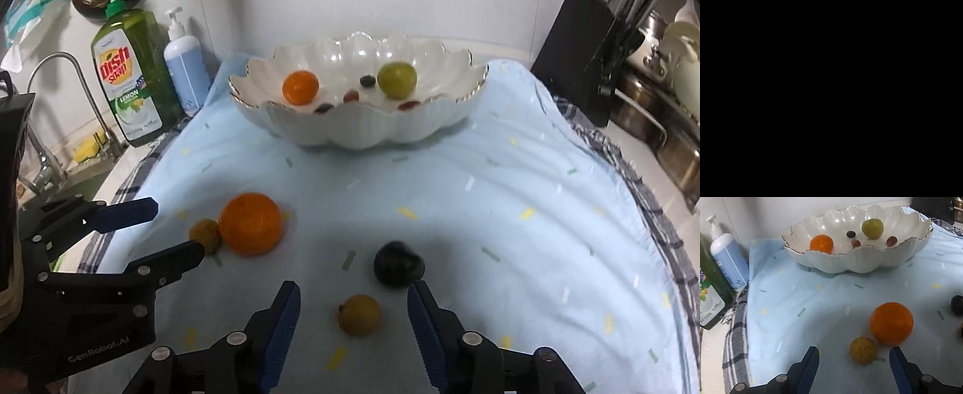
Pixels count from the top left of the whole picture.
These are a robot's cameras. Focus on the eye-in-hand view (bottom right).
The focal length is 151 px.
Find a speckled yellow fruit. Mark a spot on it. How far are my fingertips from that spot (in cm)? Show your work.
Where the fingertips would meet: pixel (853, 350), depth ~ 13.1 cm
Speckled yellow fruit: pixel (863, 350), depth ~ 13.6 cm
Ahead = object depth - fingertip depth = 13.6 - 13.1 = 0.5 cm
Right of the fingertips ~ 0.9 cm
Down from the fingertips ~ 0.2 cm
Distance = sqrt(ahead**2 + right**2 + down**2) = sqrt(0.5**2 + 0.9**2 + 0.2**2) = 1.0 cm
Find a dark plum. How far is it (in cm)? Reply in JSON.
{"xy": [960, 305], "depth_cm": 15.5}
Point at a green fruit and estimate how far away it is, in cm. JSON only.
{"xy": [872, 228], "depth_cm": 28.2}
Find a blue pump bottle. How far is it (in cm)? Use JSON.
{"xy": [729, 259], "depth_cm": 20.5}
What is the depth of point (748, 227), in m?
0.246
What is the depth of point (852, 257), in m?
0.171
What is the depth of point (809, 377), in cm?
8.8
